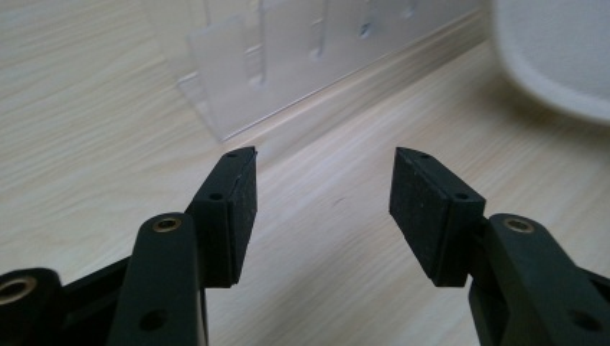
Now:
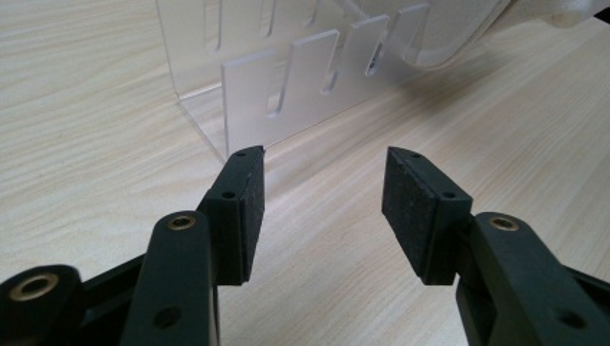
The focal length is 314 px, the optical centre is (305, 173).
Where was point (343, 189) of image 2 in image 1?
[337, 157]
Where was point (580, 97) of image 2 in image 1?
out of view
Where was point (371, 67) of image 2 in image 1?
[365, 27]
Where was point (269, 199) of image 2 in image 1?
[262, 171]
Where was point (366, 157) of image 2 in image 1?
[363, 125]
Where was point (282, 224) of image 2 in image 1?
[273, 194]
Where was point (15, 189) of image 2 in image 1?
[34, 174]
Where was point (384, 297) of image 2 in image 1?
[376, 263]
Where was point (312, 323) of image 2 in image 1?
[299, 289]
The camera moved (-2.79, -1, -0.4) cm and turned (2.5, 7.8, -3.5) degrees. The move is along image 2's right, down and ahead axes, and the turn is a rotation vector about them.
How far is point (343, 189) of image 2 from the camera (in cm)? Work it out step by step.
In image 1: (337, 157)
Lens distortion: small
Corrected for the turn = (337, 157) rotated by (-2.5, -7.8, 3.5) degrees = (295, 171)
Disparity in x = 295 − 343 = -48 px
Pixels from centre = 295 − 305 = -10 px
Depth = (focal length × move right − pixels from centre × move ahead) ÷ disparity = (314 × (-2.79) − (-10) × (-0.4)) ÷ (-48) = (-876.06 − 4) ÷ (-48) = -880.06 ÷ (-48) = 18.3 cm
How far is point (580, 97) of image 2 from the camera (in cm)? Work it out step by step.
In image 1: out of view, so can't triangulate
Estimated depth ≈ 28.4 cm
